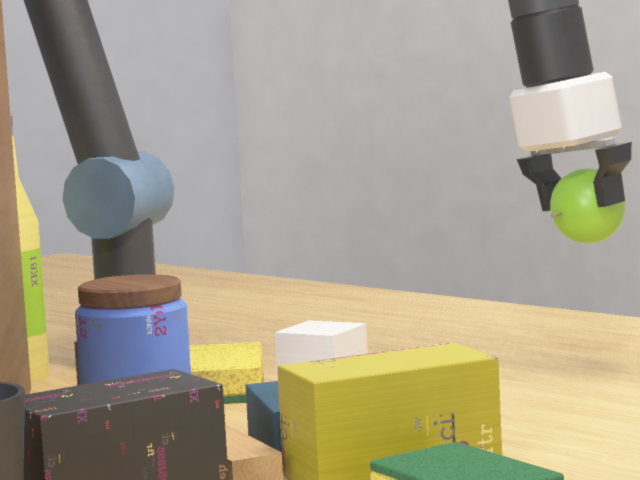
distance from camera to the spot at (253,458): 1.02 m
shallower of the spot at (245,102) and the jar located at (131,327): the jar located at (131,327)
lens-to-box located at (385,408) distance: 1.01 m
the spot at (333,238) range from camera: 4.45 m
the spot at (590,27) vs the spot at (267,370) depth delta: 2.17 m
